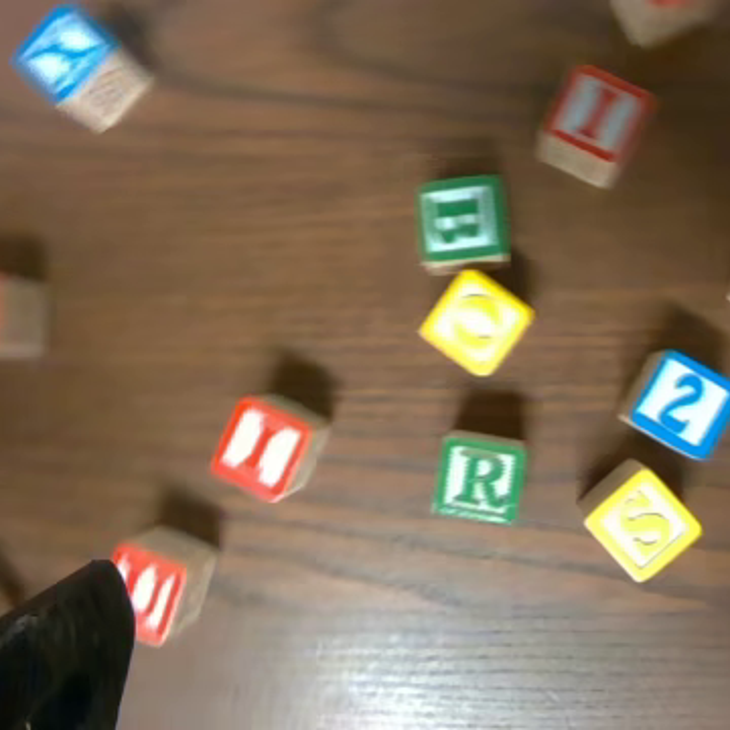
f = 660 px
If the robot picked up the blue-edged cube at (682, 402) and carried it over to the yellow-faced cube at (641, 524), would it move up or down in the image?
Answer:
down
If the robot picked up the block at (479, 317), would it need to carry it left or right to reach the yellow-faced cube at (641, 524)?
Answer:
right
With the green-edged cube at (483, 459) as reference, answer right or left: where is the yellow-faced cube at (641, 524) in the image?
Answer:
right
